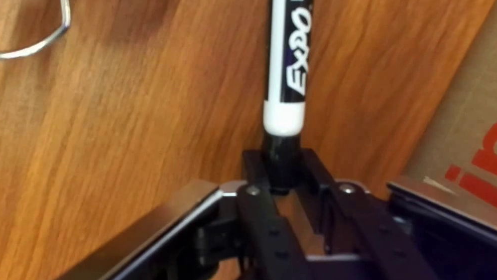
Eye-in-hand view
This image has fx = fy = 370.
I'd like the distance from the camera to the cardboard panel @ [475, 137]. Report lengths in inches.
6.4 in.
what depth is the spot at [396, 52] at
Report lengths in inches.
6.5 in.
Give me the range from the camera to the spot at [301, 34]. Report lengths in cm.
14.3 cm.
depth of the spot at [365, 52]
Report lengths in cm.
16.3 cm.
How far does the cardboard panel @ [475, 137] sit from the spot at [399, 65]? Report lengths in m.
0.043 m.
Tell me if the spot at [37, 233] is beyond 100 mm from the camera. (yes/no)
Yes.
